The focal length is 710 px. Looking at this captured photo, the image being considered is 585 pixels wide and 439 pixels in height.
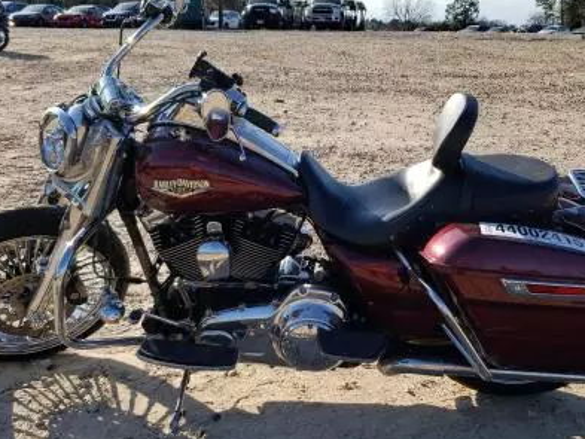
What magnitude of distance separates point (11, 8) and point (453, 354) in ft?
147

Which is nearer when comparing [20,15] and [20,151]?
[20,151]

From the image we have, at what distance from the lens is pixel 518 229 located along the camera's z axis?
2.58 metres

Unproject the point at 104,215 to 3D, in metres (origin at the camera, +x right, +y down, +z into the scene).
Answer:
(-0.76, -0.02, 2.87)

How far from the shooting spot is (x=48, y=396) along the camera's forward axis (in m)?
3.13

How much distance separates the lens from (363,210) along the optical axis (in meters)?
2.80

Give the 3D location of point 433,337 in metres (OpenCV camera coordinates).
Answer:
(0.56, 0.47, 2.80)

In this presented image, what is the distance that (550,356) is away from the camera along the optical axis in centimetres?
263

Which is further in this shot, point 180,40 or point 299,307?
point 180,40

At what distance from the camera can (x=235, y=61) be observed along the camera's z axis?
49.9 ft

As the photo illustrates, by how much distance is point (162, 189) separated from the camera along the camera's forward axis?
2.69 metres

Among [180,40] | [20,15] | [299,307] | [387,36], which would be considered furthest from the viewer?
[20,15]

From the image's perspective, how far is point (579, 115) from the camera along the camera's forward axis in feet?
30.5

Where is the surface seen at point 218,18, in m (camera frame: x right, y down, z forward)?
(-4.06, -10.98, 38.95)

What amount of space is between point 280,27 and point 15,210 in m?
33.6

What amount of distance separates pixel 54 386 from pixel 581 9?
231ft

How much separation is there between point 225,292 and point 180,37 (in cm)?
2050

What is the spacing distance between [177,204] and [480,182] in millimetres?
1152

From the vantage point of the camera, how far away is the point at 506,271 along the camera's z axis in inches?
98.7

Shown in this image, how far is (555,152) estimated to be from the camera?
723 centimetres

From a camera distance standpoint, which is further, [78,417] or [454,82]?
[454,82]

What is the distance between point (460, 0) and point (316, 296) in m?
78.2

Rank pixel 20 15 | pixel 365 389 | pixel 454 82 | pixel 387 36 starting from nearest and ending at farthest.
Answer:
pixel 365 389, pixel 454 82, pixel 387 36, pixel 20 15
